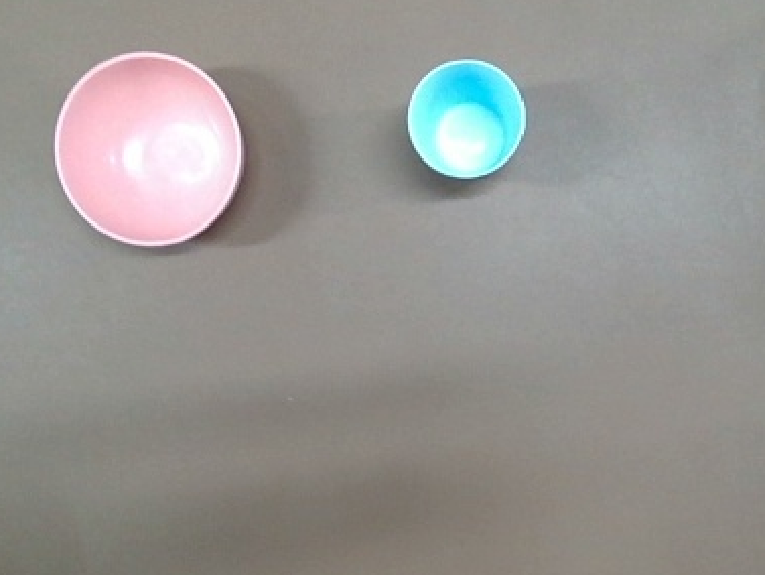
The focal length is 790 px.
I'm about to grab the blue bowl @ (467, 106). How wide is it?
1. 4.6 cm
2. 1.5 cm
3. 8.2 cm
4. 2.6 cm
3
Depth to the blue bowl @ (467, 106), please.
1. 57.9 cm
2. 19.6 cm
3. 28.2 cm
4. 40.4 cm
1
